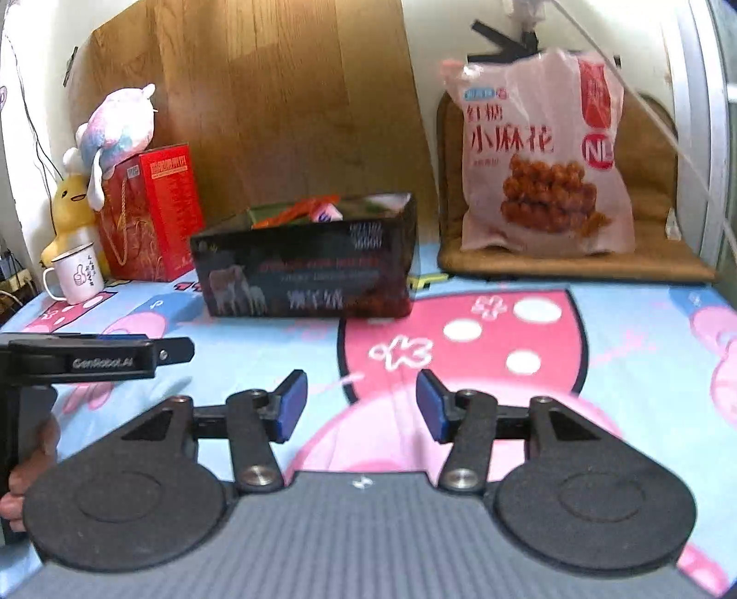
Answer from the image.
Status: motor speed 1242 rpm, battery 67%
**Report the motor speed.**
1242 rpm

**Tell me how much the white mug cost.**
I can't tell the mug's price from the photo.

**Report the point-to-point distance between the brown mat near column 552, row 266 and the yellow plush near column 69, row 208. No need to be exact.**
~0.73 m

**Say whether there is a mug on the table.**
Yes, there is a white mug on the left side.

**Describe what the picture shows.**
A gripper with two blue-tipped jaws faces a table with a colourful pink and blue cloth, holding a dark open box, a large pink snack bag, a red box, a white mug and some toys, with part of another black device and a hand at the left.

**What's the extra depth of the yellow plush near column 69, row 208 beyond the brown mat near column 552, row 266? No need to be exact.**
~0.14 m

